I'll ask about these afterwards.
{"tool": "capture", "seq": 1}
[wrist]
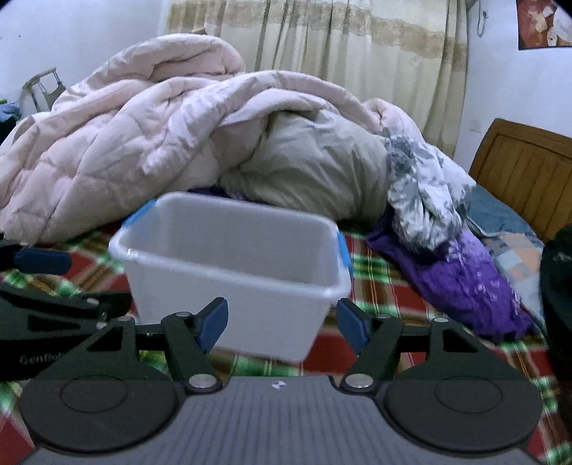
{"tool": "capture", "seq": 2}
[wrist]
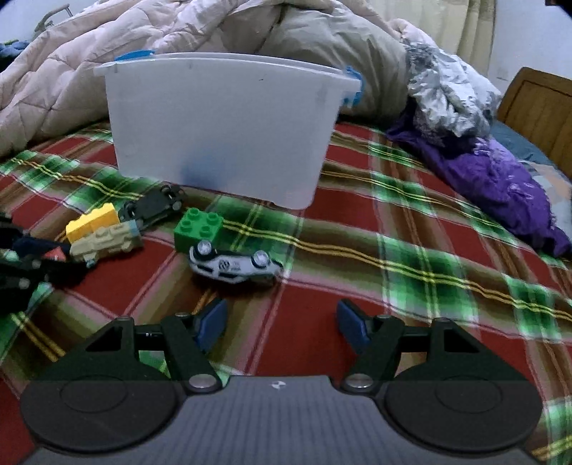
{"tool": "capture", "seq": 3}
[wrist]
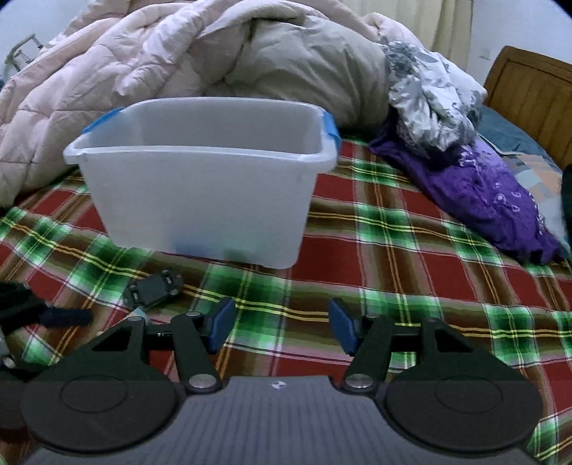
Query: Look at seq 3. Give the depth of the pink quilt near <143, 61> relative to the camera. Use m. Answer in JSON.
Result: {"estimate_m": 0.375}
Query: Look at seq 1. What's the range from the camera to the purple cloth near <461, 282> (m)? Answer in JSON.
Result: {"estimate_m": 0.436}
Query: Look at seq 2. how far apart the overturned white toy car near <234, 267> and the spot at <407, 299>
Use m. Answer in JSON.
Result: {"estimate_m": 0.127}
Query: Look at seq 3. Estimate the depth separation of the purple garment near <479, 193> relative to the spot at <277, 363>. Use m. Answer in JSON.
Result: {"estimate_m": 0.161}
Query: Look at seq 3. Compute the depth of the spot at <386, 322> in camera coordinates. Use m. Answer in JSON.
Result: {"estimate_m": 0.087}
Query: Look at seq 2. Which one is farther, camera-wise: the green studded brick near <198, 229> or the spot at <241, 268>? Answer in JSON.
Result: {"estimate": "green studded brick near <198, 229>"}
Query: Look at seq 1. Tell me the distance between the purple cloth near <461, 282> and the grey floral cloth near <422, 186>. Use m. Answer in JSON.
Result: {"estimate_m": 0.237}
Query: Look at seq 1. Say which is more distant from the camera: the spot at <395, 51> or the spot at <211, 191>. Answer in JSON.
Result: {"estimate": "spot at <395, 51>"}
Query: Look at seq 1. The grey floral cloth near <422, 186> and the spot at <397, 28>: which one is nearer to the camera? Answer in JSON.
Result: {"estimate": "grey floral cloth near <422, 186>"}
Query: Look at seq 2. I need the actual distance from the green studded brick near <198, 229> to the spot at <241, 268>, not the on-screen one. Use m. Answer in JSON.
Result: {"estimate_m": 0.052}
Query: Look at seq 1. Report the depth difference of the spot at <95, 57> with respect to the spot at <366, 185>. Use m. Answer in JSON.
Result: {"estimate_m": 0.495}
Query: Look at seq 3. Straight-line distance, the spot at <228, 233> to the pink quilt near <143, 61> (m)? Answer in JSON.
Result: {"estimate_m": 0.419}
